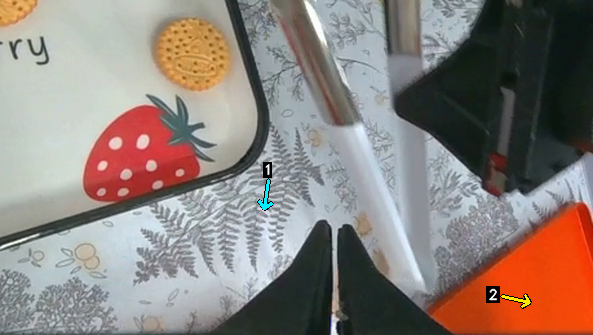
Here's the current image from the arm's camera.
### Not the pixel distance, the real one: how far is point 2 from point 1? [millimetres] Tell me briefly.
Straight-line distance, point 2 to point 1: 320 millimetres.

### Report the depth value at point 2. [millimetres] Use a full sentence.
From the viewpoint of this photo, point 2 is 550 millimetres away.

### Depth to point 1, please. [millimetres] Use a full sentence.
Relative to the camera, point 1 sits at a depth of 400 millimetres.

